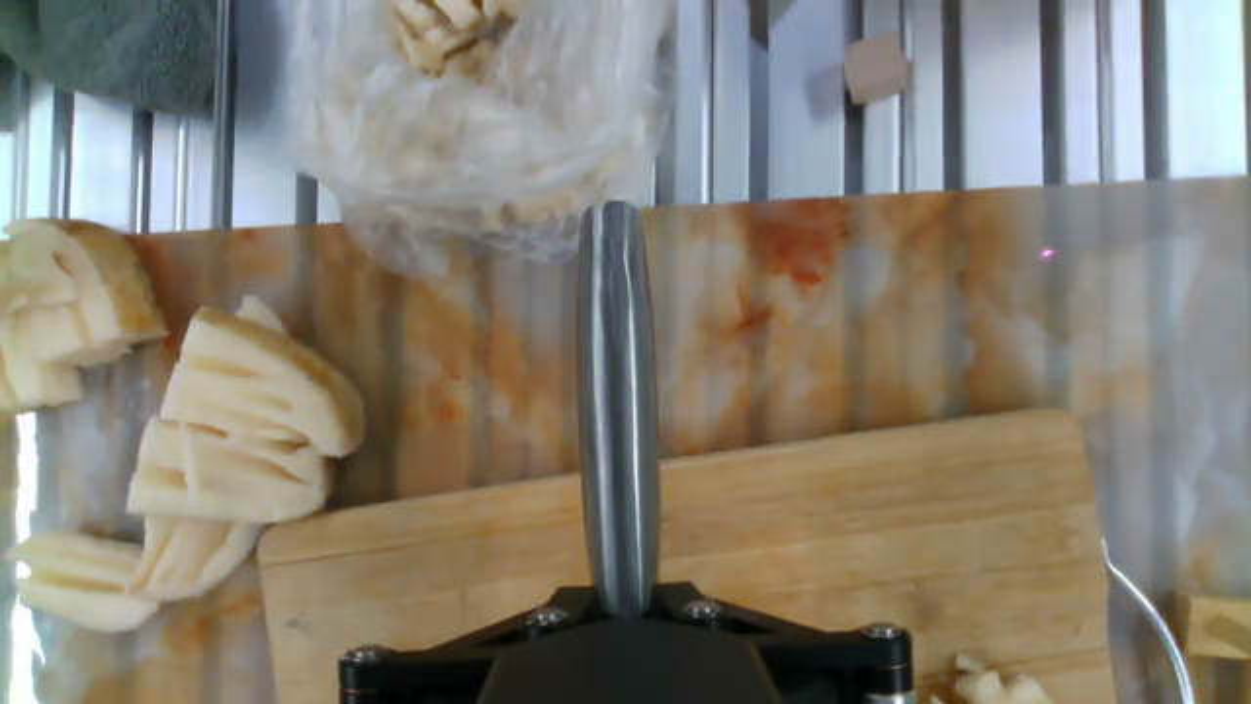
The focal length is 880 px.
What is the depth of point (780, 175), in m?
0.38
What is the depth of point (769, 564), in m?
0.35
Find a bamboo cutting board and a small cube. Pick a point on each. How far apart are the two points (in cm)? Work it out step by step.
Bamboo cutting board: at (919, 527), depth: about 34.9 cm
Small cube: at (874, 61), depth: about 35.7 cm
Offset in the image plane: about 18.7 cm
Depth offset = 35.7 - 34.9 = 0.8 cm
Total distance = sqrt(offset in the image plane^2 + depth offset^2) = sqrt(18.7^2 + 0.8^2) = 18.7 cm
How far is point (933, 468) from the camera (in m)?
0.35
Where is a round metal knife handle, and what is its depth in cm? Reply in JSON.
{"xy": [618, 431], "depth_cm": 15.3}
